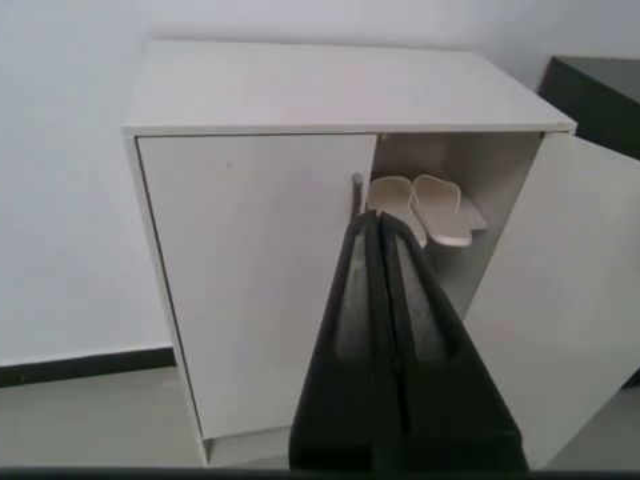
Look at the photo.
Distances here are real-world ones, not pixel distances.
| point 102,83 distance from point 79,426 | 30.4 in. |
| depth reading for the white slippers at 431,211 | 28.3 in. |
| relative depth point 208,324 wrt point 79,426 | -15.3 in. |
